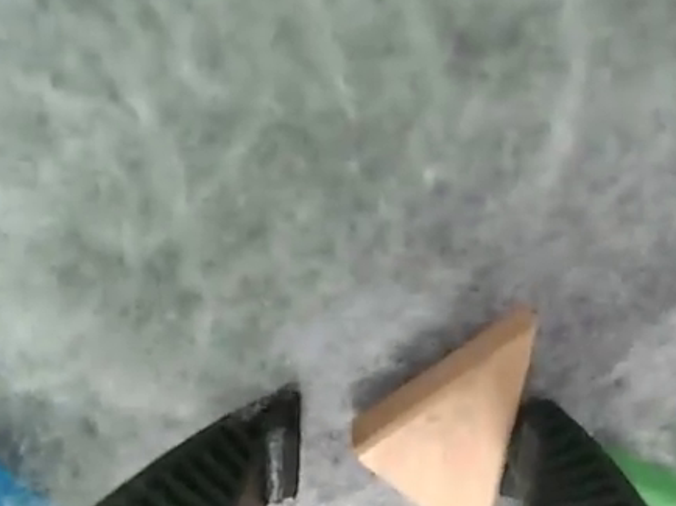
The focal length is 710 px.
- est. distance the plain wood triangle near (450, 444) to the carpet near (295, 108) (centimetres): 6
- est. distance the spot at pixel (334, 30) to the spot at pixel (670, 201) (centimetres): 5
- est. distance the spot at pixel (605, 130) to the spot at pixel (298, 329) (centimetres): 5
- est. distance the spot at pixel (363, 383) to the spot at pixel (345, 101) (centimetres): 4
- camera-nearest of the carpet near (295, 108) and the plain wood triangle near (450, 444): carpet
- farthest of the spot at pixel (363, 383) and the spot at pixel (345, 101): spot at pixel (363, 383)
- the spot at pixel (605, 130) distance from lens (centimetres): 9
